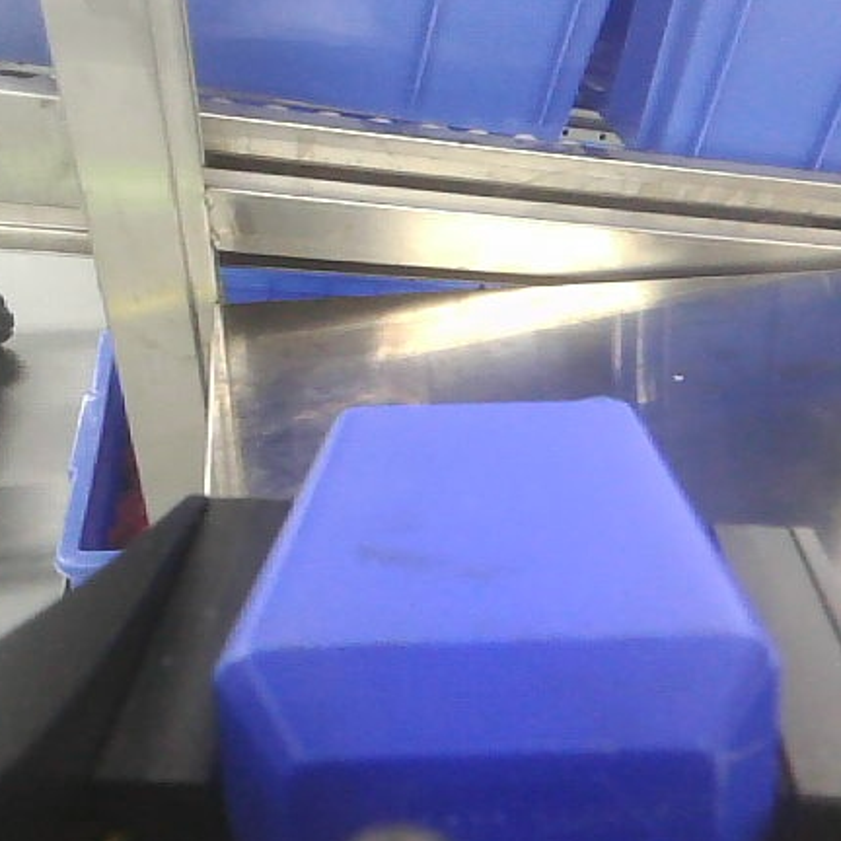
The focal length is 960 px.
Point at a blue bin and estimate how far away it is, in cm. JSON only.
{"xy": [497, 645], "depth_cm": 7.0}
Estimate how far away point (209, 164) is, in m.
0.568
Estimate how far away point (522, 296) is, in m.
0.607
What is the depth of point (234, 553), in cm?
10.4
